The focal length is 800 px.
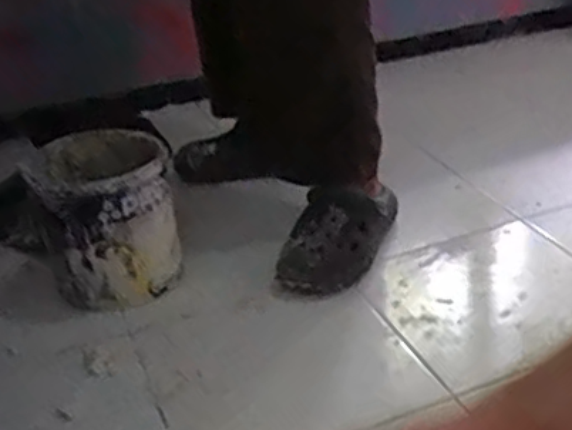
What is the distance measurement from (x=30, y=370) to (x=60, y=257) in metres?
0.17

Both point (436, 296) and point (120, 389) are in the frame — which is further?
point (436, 296)

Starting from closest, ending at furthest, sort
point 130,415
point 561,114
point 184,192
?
point 130,415 < point 184,192 < point 561,114

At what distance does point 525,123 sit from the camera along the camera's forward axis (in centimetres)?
197.1

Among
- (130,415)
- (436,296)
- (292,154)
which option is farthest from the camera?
(292,154)

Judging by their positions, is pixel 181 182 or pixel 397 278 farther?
pixel 181 182

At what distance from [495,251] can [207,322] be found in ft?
1.47

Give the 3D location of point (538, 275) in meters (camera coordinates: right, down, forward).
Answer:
(0.347, 0.083, 1.080)

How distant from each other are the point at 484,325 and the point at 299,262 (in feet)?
0.88

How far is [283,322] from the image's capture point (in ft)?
3.39

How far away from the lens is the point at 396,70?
6.785 feet

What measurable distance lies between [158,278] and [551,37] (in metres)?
1.40

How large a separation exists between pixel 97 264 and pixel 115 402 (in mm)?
235

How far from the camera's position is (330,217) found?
116.5 cm

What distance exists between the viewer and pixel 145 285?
1.12 meters

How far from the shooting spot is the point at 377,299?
1100mm

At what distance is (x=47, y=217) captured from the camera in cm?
116.5

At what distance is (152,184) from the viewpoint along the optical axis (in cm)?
111.4

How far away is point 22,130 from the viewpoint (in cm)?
159.7

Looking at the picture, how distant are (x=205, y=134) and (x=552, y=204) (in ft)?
2.13

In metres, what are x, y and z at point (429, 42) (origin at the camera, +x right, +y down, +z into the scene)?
(0.370, -0.447, 2.080)

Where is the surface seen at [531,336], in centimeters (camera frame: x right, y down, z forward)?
(30.2, 14.9, 96.2)

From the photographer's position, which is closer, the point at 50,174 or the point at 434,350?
the point at 434,350
